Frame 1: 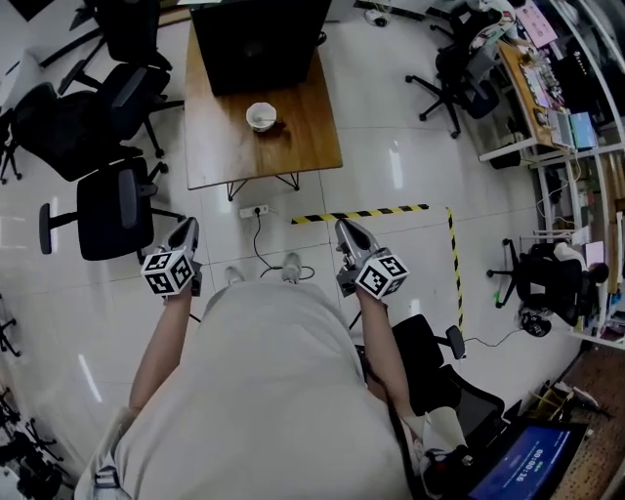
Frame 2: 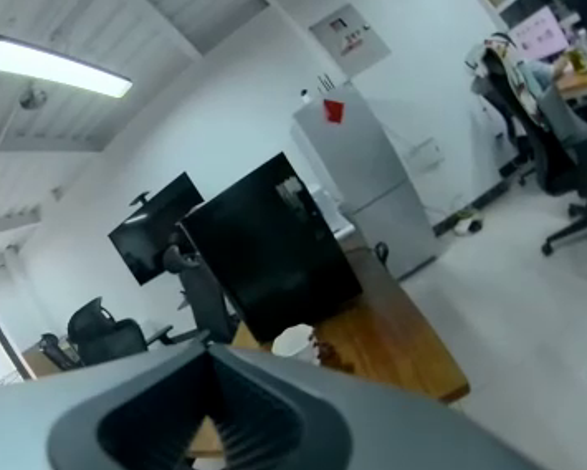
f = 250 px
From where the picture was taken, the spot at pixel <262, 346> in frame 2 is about 0.8 meters away.
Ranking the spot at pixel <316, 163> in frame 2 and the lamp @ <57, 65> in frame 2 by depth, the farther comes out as the spot at pixel <316, 163> in frame 2.
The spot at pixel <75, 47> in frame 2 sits 1.1 meters from the camera.
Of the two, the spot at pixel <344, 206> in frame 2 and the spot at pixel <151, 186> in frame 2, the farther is the spot at pixel <151, 186> in frame 2.
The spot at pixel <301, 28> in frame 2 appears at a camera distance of 1.9 meters.
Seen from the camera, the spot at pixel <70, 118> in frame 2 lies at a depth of 1.7 meters.
